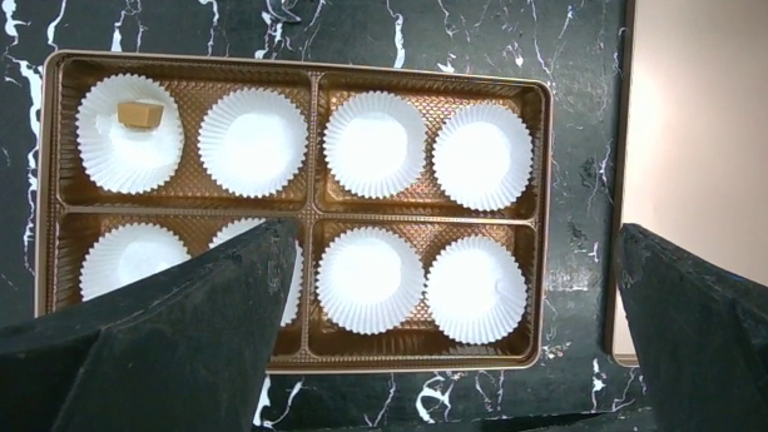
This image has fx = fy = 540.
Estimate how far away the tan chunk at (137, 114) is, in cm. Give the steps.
True size ≈ 2.7 cm
Opposite edges: (118, 113), (161, 117)
Apparent size = √((161 − 118)² + (117 − 113)²) = 43 px
Distance from the camera = focal length × true size ÷ apparent size = 540 × 2.7 ÷ 43 = 33.9 cm
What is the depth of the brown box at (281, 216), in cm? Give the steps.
True size ≈ 32.2 cm
Opposite edges: (39, 204), (546, 231)
Apparent size = √((546 − 39)² + (231 − 204)²) = 508 px
Distance from the camera = focal length × true size ÷ apparent size = 540 × 32.2 ÷ 508 = 34.2 cm
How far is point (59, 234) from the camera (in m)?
0.337
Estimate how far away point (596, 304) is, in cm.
43.7
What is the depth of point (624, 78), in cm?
43.3
